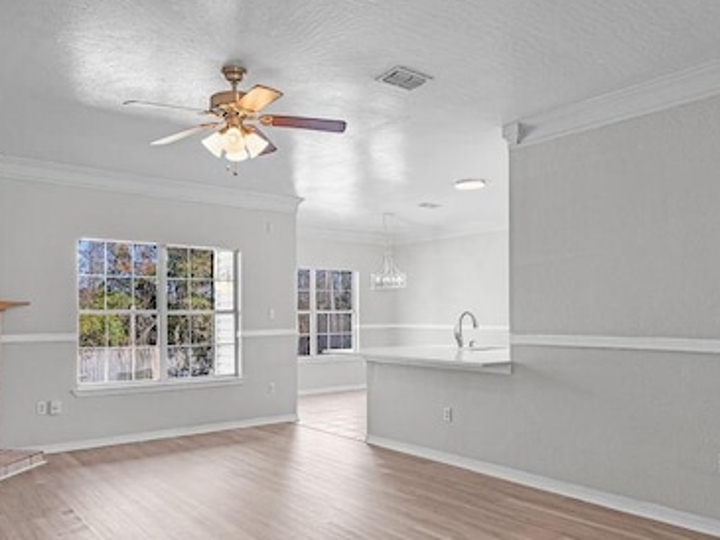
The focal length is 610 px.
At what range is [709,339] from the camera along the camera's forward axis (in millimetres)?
3672

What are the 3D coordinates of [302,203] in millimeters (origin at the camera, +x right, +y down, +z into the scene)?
(-748, -821, 7735)

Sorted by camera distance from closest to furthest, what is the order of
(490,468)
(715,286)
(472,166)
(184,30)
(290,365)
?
(184,30) → (715,286) → (490,468) → (472,166) → (290,365)

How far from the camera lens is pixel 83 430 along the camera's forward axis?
5449 mm

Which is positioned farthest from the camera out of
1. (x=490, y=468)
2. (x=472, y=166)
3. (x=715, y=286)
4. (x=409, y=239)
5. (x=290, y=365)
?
(x=409, y=239)

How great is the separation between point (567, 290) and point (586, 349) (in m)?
0.44

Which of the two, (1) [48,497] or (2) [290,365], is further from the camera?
(2) [290,365]

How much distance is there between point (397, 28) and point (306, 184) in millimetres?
3475

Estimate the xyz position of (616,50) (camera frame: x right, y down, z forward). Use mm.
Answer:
(1348, -1158, 3471)

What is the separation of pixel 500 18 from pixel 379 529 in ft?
9.22

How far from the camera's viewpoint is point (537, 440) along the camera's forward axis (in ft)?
14.6

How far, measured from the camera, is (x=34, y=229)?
5.33m

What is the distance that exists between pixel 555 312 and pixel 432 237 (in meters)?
5.93

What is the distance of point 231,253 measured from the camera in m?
6.77

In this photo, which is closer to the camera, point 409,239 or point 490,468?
point 490,468

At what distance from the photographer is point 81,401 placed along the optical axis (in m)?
5.47

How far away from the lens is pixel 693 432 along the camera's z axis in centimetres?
370

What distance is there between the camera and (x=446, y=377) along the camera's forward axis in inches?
204

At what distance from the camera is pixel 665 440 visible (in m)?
3.80

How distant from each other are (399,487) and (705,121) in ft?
9.94

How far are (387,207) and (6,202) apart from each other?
4.49 meters

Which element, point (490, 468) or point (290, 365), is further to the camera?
point (290, 365)

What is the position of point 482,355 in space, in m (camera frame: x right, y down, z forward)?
(1.03, 0.75, 5.30)
